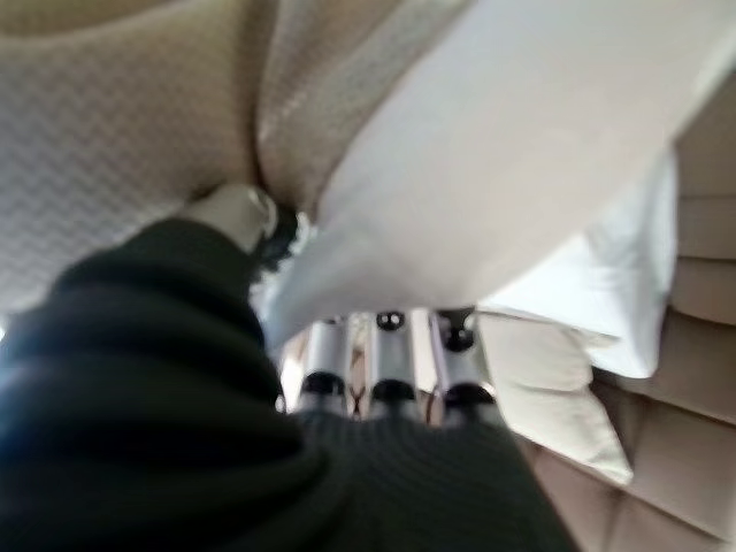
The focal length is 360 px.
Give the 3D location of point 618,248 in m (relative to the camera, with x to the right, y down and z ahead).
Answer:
(0.355, -0.006, 0.471)

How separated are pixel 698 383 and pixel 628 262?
388mm

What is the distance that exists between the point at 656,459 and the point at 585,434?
119 mm

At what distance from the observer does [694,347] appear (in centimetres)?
68.7

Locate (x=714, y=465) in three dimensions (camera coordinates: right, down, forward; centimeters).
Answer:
(64.6, 36.7, 62.9)

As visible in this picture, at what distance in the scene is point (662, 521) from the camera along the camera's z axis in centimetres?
65.6

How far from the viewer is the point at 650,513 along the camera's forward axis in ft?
2.201

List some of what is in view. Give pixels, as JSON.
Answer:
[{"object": "textured beige blanket", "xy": [115, 127]}]

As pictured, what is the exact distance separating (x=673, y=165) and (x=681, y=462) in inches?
22.36

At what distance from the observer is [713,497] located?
61.8 centimetres

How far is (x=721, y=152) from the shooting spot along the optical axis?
0.419 m

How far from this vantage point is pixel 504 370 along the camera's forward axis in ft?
2.403

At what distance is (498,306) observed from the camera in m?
0.692

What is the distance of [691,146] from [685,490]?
62.1cm

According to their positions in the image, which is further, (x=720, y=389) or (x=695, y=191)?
(x=720, y=389)

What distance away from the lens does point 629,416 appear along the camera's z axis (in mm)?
730
